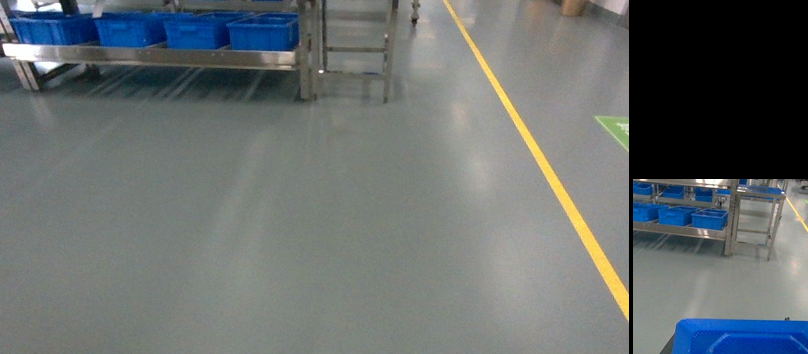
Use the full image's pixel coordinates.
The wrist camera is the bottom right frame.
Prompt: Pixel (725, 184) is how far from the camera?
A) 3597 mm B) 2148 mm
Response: B) 2148 mm

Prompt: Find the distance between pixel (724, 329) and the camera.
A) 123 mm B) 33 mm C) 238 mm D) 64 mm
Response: D) 64 mm

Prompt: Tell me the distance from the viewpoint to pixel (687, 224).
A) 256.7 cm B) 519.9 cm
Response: A) 256.7 cm

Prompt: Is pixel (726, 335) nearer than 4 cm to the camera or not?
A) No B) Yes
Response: A) No

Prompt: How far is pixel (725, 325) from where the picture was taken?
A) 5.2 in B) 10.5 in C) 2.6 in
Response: C) 2.6 in

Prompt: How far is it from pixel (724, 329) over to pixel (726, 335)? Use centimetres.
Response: 0.2 cm

